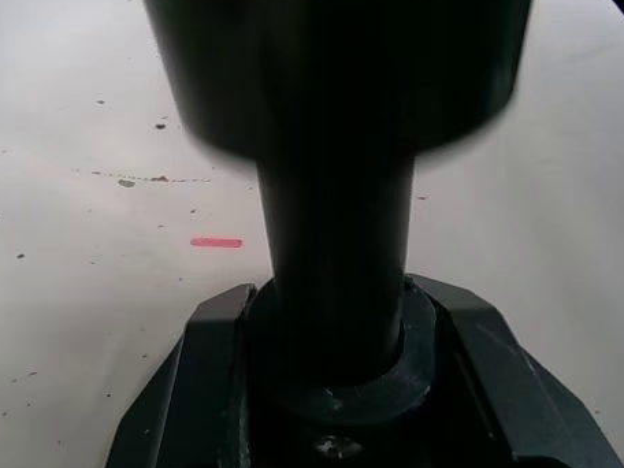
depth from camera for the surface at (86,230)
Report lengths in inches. 4.6
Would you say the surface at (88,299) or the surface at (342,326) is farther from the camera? surface at (88,299)
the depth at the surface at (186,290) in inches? 4.2
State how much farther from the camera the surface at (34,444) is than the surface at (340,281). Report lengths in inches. 0.8
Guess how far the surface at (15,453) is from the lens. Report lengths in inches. 3.2
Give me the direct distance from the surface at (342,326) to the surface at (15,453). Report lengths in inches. 2.3
